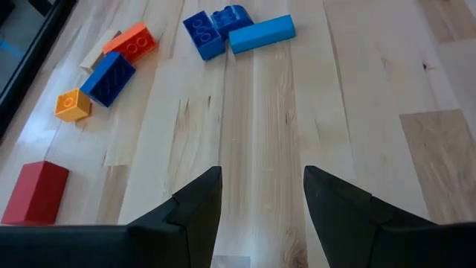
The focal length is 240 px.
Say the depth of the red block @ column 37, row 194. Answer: 237 millimetres
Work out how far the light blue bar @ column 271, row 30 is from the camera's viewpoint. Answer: 276 millimetres
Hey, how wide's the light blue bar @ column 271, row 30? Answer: 27 millimetres
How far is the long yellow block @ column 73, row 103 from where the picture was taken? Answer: 296 millimetres
